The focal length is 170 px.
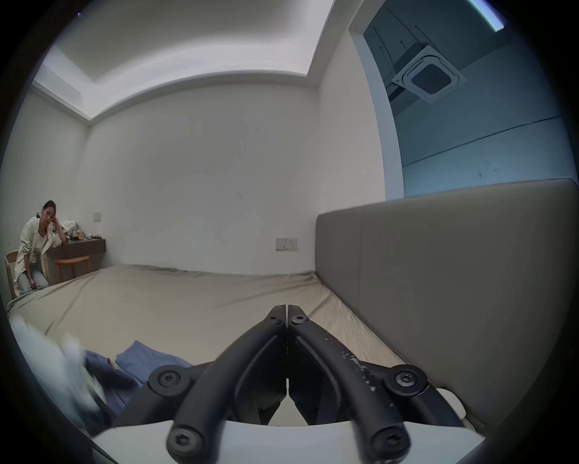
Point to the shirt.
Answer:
[147, 361]

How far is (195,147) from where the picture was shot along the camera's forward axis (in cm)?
127.8

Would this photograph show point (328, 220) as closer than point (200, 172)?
Yes

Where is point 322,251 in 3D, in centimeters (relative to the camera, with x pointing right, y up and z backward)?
(23.6, -13.8, -122.7)

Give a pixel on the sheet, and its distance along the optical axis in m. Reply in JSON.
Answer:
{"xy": [188, 301], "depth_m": 0.781}

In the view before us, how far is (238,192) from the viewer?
1.36 meters

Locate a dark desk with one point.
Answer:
(78,247)

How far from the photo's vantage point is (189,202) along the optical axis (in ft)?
4.26

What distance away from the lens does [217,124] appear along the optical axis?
4.239 feet

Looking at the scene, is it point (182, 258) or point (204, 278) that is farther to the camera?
point (182, 258)

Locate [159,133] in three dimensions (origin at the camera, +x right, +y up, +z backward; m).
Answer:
(-1.305, 0.998, -1.203)

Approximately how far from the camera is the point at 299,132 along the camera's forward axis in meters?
1.40

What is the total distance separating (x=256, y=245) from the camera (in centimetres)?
139.5

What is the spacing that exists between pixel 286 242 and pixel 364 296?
34.54 inches

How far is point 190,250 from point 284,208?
0.90m

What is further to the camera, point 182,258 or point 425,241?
point 182,258

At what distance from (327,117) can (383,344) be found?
1.56 meters

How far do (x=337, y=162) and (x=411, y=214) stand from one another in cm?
79.7

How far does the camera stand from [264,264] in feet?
4.62

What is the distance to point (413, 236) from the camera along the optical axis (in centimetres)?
40.1

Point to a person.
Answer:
[35, 247]
